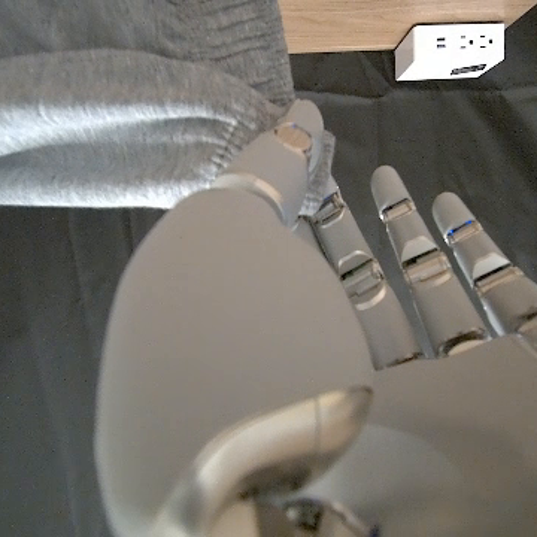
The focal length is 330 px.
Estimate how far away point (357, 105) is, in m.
0.525
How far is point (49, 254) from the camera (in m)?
0.499
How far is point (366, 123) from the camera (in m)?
0.529
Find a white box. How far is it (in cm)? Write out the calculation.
Location: (449, 49)
Opposite edges: (394, 53), (504, 50)
Size in pixels = sqrt((504 - 394)^2 + (53 - 50)^2) = 110 px
True size ≈ 15.5 cm
Depth = focal length * true size / size in pixels = 330 * 15.5 / 110 = 46.5 cm
